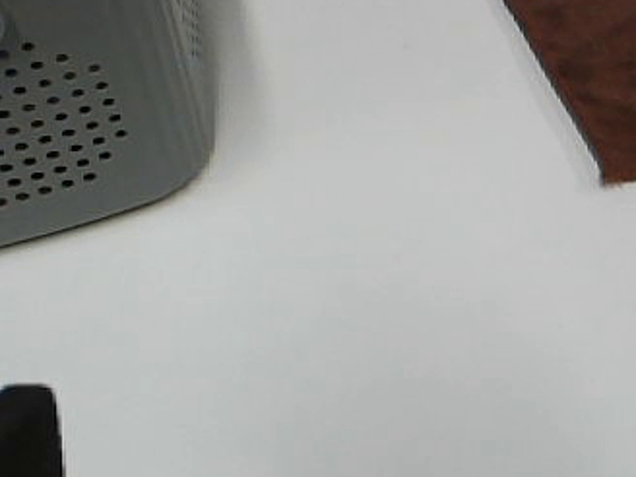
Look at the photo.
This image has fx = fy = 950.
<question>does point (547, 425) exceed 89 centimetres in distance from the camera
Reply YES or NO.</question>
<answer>NO.</answer>
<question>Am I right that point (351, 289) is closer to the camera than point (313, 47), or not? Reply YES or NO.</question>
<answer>YES.</answer>
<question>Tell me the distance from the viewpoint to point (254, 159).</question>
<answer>Around 49.8 centimetres.</answer>
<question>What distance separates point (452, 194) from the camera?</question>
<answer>46.7 centimetres or so.</answer>
